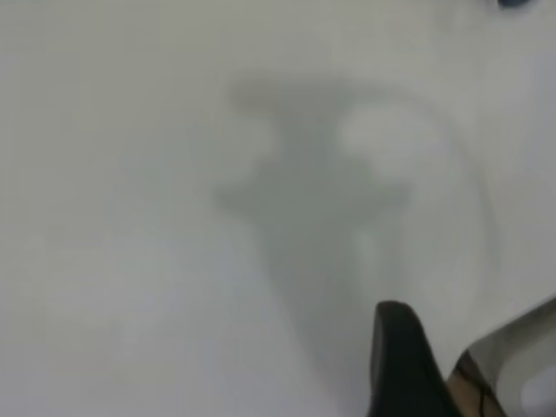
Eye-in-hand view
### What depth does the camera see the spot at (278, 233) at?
19.8 inches.

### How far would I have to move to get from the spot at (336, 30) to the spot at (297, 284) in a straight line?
9.0 inches.

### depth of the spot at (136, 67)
19.2 inches.

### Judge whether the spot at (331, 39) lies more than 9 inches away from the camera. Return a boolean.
True

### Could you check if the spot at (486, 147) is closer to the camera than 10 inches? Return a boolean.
False

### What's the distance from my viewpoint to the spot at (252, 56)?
18.9 inches.

